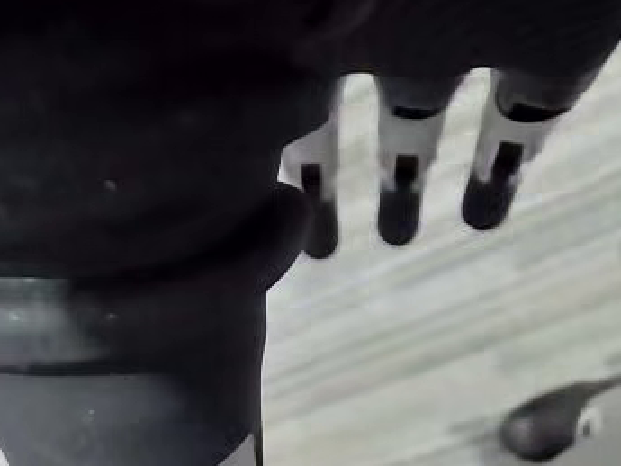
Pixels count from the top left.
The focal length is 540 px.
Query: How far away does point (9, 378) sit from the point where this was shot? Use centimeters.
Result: Point (9, 378) sits about 6.2 cm away.
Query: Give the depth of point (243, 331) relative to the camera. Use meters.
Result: Looks like 0.067 m.
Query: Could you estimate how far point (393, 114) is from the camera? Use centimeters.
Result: Roughly 12.7 cm from the viewpoint.
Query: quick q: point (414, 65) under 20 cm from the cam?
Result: Yes
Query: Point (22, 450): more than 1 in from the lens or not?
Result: Yes
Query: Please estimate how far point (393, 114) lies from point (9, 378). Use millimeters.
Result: ~94 mm
